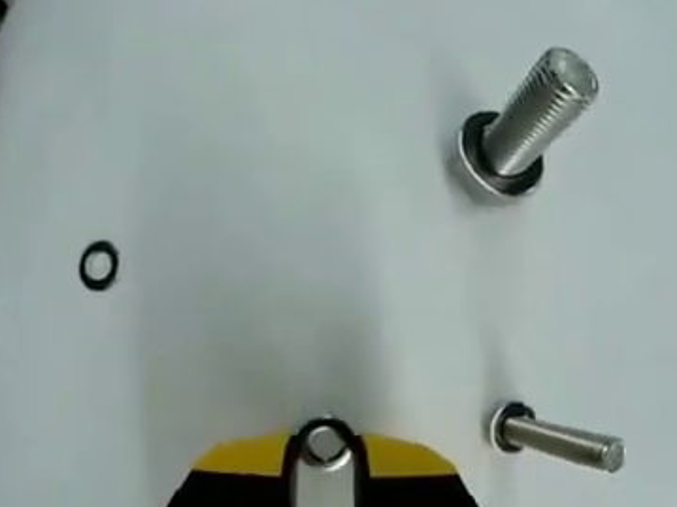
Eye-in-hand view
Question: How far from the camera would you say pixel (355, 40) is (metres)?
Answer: About 0.167 metres.

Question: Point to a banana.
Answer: Not in view.

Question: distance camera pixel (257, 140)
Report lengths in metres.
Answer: About 0.149 metres.

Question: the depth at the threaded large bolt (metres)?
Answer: About 0.102 metres.

